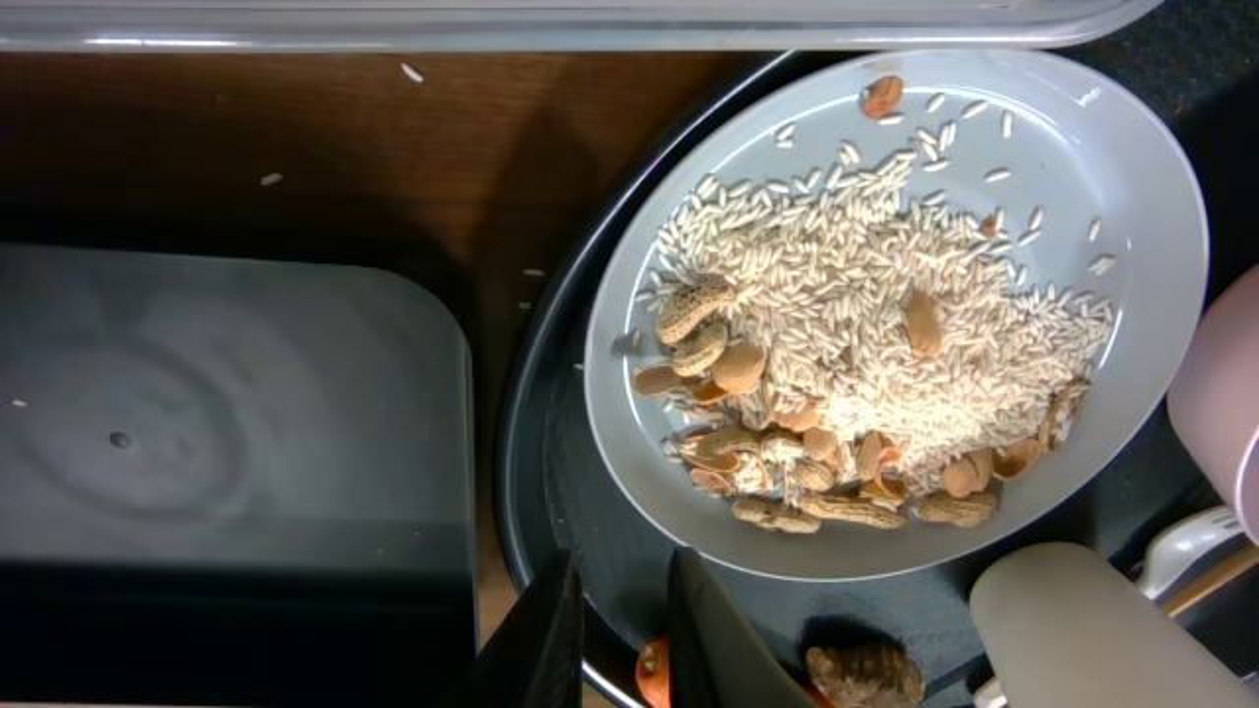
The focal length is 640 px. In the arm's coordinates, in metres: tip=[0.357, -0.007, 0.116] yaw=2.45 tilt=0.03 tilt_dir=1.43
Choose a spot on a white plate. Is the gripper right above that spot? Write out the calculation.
White plate: pixel (1094, 160)
Spot straight below the gripper: (623, 298)
Gap right in the image ≈ 0.134 m
Gap up in the image ≈ 0.041 m
Image right, in the arm's axes = (cos(yaw), sin(yaw)) = (cos(2.45), sin(2.45)) = (-0.770, 0.638)
Image up, in the arm's axes = (-sin(yaw), cos(yaw)) = (-0.638, -0.770)
Move = gap right * image right + gap up * image up = 0.134 * (-0.770, 0.638) + 0.041 * (-0.638, -0.770) = (-0.129, 0.054) m
New position = tip + move = (0.357, -0.007) + (-0.129, 0.054) = (0.228, 0.047) m
Distance to move = sqrt((-0.129)^2 + 0.054^2) = 0.140 m
Lined up (within 0.02 m)? 0.140 >= 0.02, so no
